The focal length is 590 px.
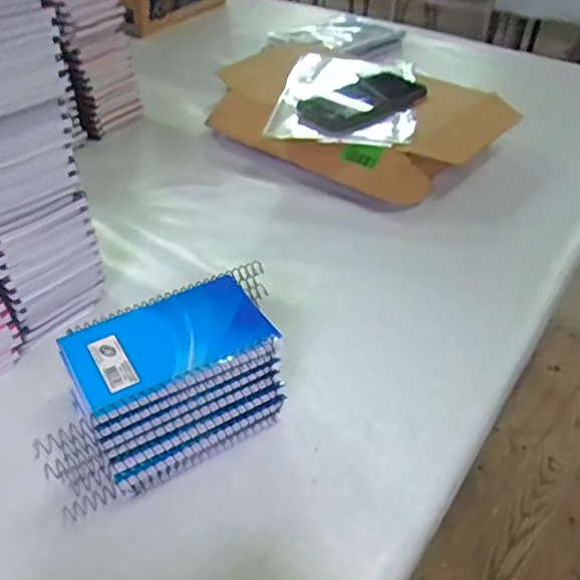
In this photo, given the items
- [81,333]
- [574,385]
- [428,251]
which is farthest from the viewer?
[574,385]

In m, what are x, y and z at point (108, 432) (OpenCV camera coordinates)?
(-0.110, 0.087, 0.358)

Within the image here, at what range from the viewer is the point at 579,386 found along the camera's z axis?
4.184 feet

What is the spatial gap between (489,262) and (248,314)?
0.324m

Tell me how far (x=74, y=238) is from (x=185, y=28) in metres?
0.771

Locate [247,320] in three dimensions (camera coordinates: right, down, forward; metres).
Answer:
(-0.030, 0.021, 0.412)

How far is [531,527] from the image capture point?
3.396 feet

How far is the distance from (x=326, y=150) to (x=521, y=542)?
0.764 meters

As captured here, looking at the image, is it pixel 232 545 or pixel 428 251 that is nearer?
pixel 232 545

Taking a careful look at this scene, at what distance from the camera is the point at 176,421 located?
38.9cm

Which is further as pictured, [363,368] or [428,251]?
[428,251]

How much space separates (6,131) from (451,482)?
405mm

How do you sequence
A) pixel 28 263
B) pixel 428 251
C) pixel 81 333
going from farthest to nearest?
pixel 428 251 > pixel 28 263 > pixel 81 333

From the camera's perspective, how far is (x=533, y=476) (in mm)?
1132

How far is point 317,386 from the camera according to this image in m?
0.483

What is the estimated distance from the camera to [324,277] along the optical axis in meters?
0.592

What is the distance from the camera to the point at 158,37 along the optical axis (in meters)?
1.117

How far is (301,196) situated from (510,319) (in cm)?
27.1

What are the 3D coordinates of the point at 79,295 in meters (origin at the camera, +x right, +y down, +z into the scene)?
(-0.194, 0.005, 0.545)

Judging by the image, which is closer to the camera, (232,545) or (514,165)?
(232,545)

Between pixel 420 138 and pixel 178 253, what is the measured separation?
480mm

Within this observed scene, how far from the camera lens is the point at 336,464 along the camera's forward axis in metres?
0.428

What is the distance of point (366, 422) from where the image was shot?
0.460 meters
